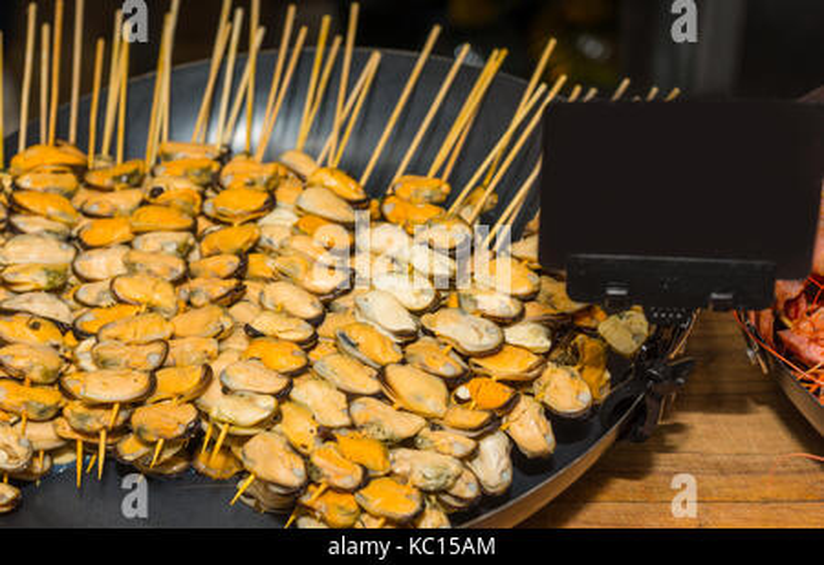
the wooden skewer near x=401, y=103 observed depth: 0.639 m
